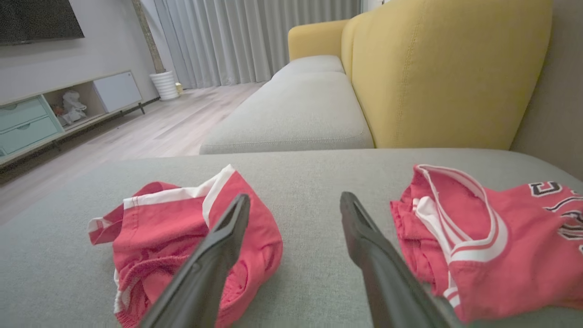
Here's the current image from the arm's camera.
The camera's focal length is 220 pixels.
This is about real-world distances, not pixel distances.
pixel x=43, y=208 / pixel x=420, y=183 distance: 69.1 centimeters
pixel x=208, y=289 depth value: 6.7 centimeters
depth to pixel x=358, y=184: 35.5 centimeters
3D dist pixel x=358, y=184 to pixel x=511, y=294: 21.7 centimeters
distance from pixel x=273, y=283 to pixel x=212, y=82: 429.8 centimeters
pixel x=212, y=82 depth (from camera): 387.4 centimeters
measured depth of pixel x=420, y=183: 28.7 centimeters
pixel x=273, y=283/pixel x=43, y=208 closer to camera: pixel x=273, y=283
